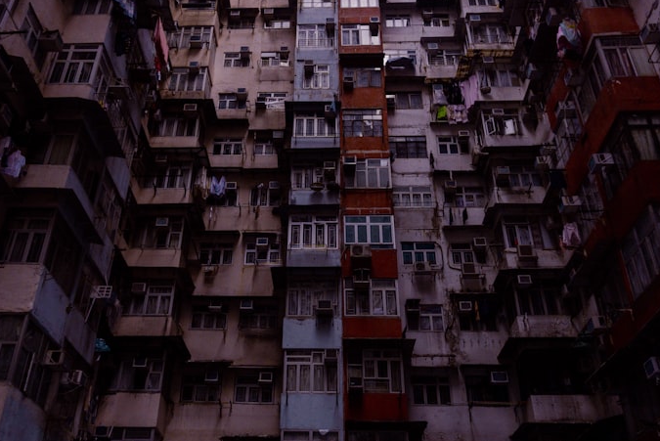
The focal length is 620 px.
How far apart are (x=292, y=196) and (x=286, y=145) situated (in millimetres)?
2654

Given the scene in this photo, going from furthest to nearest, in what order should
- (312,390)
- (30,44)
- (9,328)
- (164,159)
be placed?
(164,159) → (312,390) → (30,44) → (9,328)

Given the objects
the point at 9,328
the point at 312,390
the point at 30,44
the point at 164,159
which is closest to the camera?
the point at 9,328

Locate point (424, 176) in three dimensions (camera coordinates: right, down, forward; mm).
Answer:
(4235, -1983, 27974)

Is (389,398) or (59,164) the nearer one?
(59,164)

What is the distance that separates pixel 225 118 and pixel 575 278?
1650 cm

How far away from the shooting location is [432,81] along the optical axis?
30.4 m

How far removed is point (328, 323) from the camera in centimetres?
2279

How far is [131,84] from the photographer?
23875mm

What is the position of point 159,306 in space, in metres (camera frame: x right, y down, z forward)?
(-6.59, 3.33, 23.61)

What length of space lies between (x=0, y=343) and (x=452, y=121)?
21.2 meters

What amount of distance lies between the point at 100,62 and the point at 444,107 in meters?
15.9

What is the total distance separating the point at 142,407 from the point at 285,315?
6.00 m

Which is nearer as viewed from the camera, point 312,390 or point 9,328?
point 9,328

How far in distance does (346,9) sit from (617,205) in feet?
55.7

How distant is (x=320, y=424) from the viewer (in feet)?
68.8

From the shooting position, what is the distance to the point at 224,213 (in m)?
26.6

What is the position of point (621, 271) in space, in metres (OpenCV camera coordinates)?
(9.10, 1.59, 19.89)

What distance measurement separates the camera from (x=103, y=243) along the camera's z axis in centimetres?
2037

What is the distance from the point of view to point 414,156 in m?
28.6

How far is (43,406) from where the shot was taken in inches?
650

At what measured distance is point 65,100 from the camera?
1852cm

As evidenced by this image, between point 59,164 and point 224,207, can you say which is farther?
point 224,207
